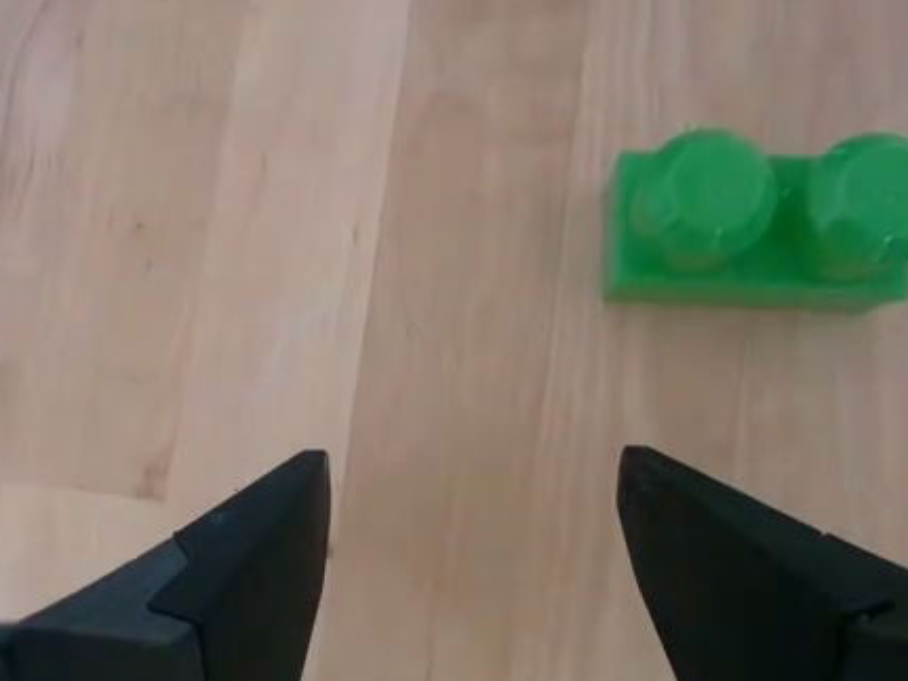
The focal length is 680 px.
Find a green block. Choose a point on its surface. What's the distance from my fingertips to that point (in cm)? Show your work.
Where the fingertips would meet: at (475, 491), depth ≈ 11.0 cm
Green block: at (746, 228), depth ≈ 13.3 cm
Ahead = object depth - fingertip depth = 13.3 - 11.0 = 2.3 cm
Right of the fingertips ≈ 5.5 cm
Down from the fingertips ≈ -4.7 cm
Straight-line distance = √(ahead² + right² + down²) = √(2.3² + 5.5² + (-4.7)²) = 7.6 cm
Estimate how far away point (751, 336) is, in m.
0.16
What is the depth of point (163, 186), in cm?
18.6
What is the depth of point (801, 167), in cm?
14.6
